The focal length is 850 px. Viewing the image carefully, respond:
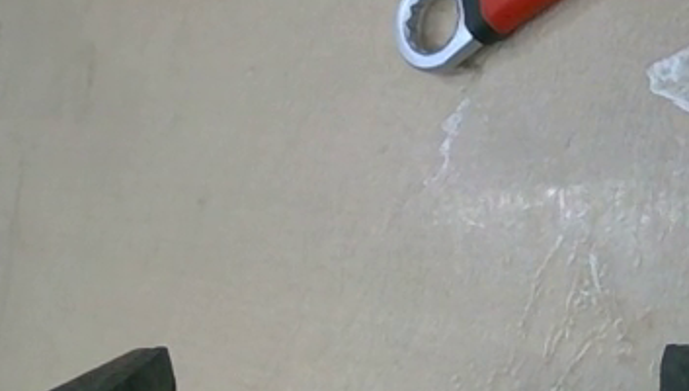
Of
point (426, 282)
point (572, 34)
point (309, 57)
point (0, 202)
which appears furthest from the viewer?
point (0, 202)

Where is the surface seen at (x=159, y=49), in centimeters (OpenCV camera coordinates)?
(-8.0, -6.4, 37.6)

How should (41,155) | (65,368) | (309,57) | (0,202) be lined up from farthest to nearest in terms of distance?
(0,202)
(41,155)
(65,368)
(309,57)

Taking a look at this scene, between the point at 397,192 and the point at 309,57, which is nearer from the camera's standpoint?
the point at 397,192

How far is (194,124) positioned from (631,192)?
196 mm

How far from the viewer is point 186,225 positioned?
35.3 centimetres

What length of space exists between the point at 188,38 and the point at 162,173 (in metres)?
0.058

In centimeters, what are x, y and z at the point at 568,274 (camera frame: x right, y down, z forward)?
(6.2, 2.2, 22.9)

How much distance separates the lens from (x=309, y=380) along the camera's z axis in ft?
0.976

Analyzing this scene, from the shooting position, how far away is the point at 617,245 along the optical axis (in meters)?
0.219

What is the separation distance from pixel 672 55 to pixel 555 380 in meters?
0.092

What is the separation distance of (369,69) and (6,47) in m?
0.279

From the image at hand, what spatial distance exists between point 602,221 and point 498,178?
0.118 feet

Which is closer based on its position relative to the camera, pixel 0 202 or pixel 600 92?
pixel 600 92

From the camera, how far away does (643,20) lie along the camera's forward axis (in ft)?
0.712

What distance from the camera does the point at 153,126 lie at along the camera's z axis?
375 mm

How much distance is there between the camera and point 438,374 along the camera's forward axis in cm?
25.9

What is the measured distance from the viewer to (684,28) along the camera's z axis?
20.9cm

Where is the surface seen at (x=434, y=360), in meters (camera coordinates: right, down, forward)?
(0.028, 0.050, 0.260)

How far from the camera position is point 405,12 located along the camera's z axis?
10.43 inches

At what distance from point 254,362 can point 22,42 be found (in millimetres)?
252

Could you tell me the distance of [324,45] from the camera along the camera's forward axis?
303 mm

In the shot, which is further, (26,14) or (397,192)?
(26,14)
